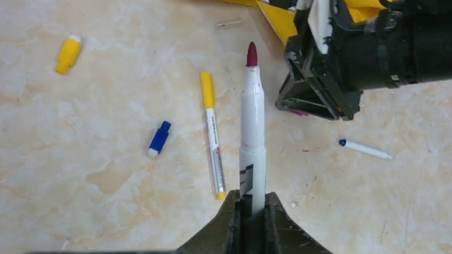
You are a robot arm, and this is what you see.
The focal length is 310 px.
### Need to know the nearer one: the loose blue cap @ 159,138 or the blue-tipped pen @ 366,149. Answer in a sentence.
Of the loose blue cap @ 159,138 and the blue-tipped pen @ 366,149, nearest the camera position is the loose blue cap.

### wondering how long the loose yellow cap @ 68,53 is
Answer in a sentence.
The overall length of the loose yellow cap @ 68,53 works out to 0.04 m.

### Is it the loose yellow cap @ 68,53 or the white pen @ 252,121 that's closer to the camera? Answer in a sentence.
For the loose yellow cap @ 68,53 versus the white pen @ 252,121, closer to the camera is the white pen.

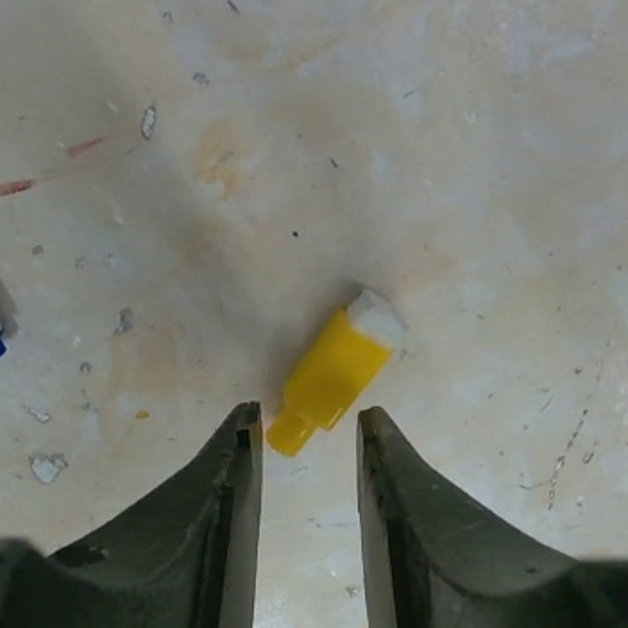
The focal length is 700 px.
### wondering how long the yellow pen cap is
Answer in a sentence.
The overall length of the yellow pen cap works out to 0.04 m.

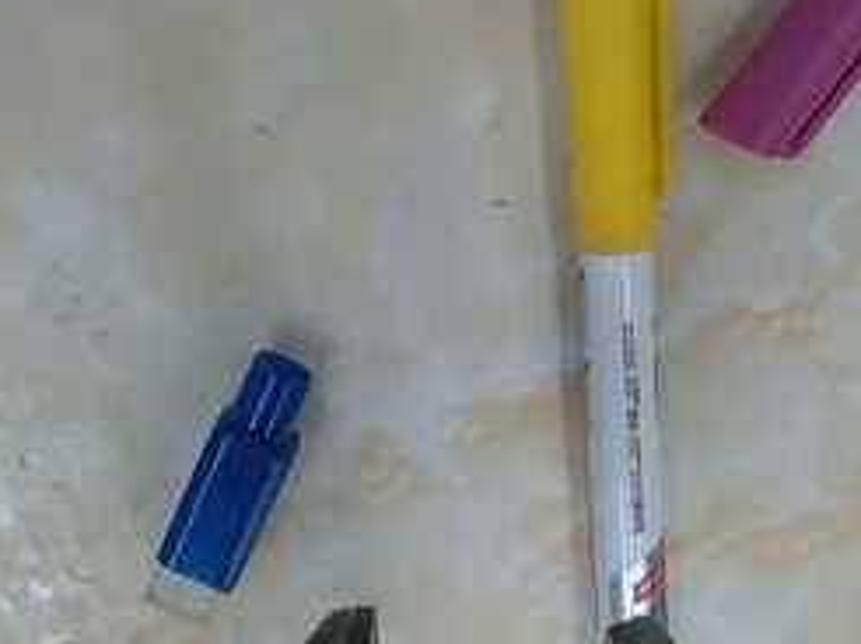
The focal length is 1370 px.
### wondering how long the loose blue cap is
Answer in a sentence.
The overall length of the loose blue cap works out to 0.03 m.

